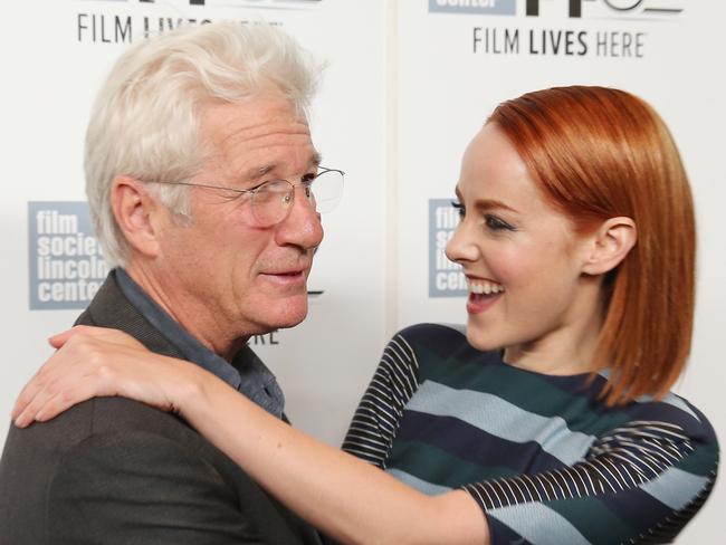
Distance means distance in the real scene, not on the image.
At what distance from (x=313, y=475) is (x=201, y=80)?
48 centimetres

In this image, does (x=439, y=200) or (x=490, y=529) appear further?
(x=439, y=200)

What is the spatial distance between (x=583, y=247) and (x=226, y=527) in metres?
0.60

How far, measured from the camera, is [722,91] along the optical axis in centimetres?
212

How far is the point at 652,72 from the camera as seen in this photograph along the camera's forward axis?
2.09 metres

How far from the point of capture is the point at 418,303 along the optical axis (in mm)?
1989

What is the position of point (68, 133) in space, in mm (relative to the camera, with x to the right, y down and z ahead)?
(-537, -254, 1809)

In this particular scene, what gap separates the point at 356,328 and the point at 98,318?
0.86 meters

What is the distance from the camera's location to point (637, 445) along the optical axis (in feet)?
3.93

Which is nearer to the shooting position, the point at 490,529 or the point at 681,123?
the point at 490,529

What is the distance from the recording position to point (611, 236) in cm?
129

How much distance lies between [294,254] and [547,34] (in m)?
0.99

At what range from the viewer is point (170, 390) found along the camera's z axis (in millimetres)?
1018

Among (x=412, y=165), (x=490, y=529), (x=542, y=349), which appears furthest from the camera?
(x=412, y=165)

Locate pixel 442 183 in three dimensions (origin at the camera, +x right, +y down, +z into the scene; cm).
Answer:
(16, -18, 198)

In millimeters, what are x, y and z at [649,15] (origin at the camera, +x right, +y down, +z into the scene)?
(601, -540, 2078)

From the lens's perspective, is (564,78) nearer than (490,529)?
No

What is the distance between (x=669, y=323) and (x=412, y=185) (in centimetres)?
76

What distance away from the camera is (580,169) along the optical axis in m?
1.25

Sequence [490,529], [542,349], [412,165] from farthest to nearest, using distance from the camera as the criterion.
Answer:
[412,165] → [542,349] → [490,529]

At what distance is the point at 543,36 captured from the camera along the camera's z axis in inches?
79.6

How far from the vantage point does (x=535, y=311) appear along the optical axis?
1319mm
